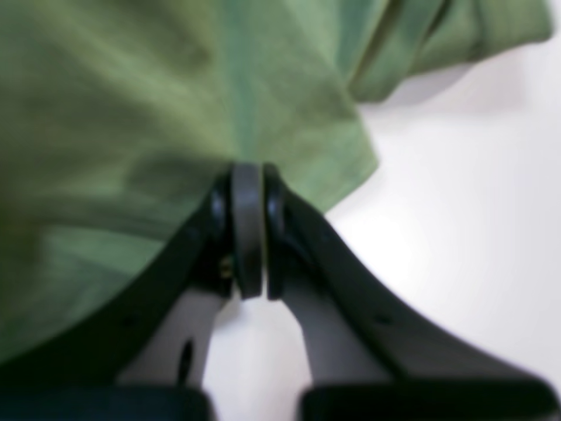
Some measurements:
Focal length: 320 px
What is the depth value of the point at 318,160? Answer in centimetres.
roughly 12.3 cm
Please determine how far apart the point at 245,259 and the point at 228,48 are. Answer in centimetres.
roughly 7.5 cm
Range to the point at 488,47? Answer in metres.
roughly 0.126 m
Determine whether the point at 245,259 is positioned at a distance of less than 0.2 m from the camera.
yes
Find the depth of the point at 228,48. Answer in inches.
roughly 4.4 in
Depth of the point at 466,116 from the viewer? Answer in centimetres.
roughly 15.5 cm
